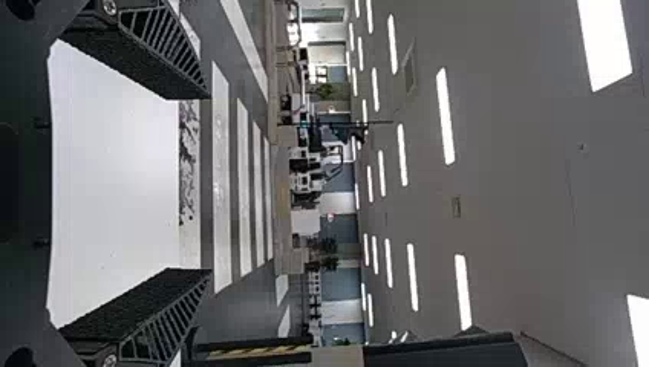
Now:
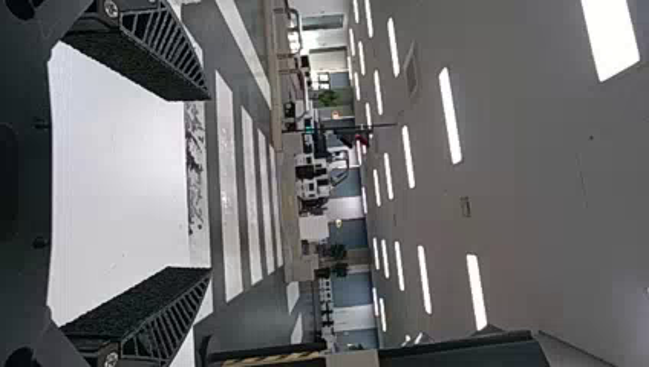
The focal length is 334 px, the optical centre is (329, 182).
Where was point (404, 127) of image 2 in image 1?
[400, 125]
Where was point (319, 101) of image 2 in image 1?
[315, 95]
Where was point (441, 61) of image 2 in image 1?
[439, 61]
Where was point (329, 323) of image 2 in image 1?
[317, 316]
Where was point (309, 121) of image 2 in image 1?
[305, 115]
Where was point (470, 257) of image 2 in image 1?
[458, 257]
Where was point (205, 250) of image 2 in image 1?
[195, 242]
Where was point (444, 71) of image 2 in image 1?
[442, 71]
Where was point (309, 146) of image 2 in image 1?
[304, 139]
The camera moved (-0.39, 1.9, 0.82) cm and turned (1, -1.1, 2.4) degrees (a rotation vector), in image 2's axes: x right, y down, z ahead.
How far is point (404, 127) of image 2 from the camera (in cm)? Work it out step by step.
Same point in image 1: (400, 125)
Lens distortion: small
Without the rotation = (400, 125) rotated by (-1, 1.1, -2.4) degrees = (404, 128)
Parallax in y = 128 - 127 = 1 px, too small to triangulate
Depth ≈ 669.4 cm
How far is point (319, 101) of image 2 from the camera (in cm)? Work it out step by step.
Same point in image 1: (315, 95)
Lens distortion: small
Without the rotation = (315, 95) rotated by (-1, 1.1, -2.4) degrees = (318, 102)
Parallax in x = 318 - 319 = -1 px, too small to triangulate
Depth ≈ 1151.6 cm
